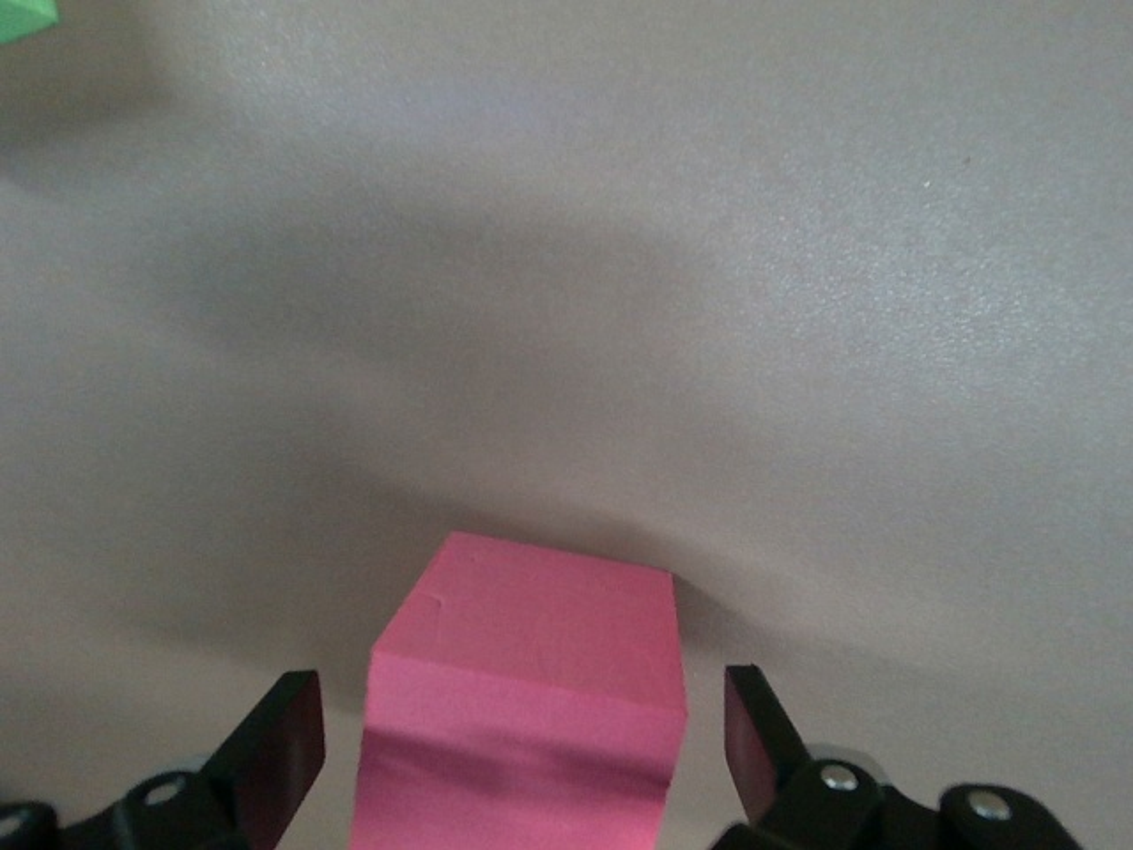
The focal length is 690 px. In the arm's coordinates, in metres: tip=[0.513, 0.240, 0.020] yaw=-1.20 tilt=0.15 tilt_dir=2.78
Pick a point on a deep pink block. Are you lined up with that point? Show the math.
Deep pink block: at (528, 700)
Spot straight below the gripper: (525, 677)
Error right in the picture ≈ 0.007 m
Error up in the picture ≈ 0.021 m, after correcting for the viewing angle (in raw pixels, the point is below the landing spot)
Picture right, in the arm's axes = (cos(yaw), sin(yaw)) = (cos(-1.20), sin(-1.20)) = (0.362, -0.932)
Picture up, in the arm's axes = (-sin(yaw), cos(yaw)) = (0.932, 0.362)
Move = error right * picture right + error up * picture up = 0.007 * (0.362, -0.932) + 0.021 * (0.932, 0.362) = (0.022, 0.001) m
Goal = tip + move = (0.513, 0.240) + (0.022, 0.001) = (0.535, 0.241) m
Length of the move = sqrt(0.022^2 + 0.001^2) = 0.022 m
Lined up (within 0.02 m)? 0.022 >= 0.02, so no
